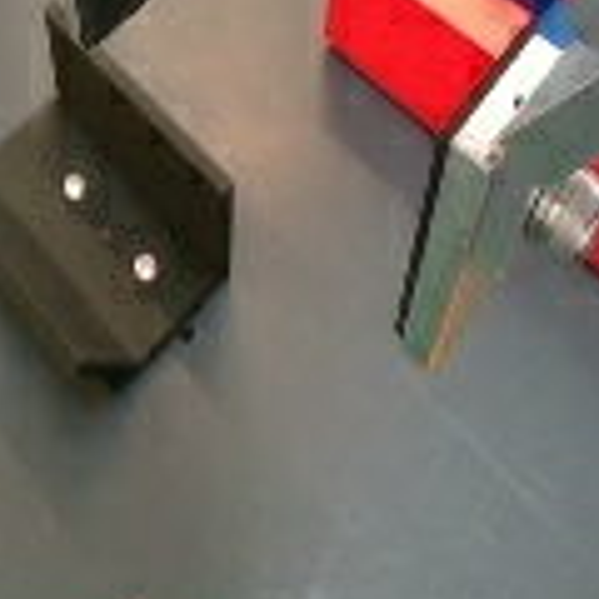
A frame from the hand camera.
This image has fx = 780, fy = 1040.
Looking through the camera, point (57,72) is about 37.3 cm away.
Measured from the camera, point (586,401) is 34.5 cm away.
Comparing point (242,237) with point (172,17), the nearer to the camera is point (242,237).
Point (386,247) has a depth from the camera of 37.2 cm.
Point (62,376) lies at roughly 32.5 cm from the camera.
Point (272,306) is at a depth of 35.1 cm.
The direct distance between point (386,247) and point (242,237) works out to 6.8 cm.
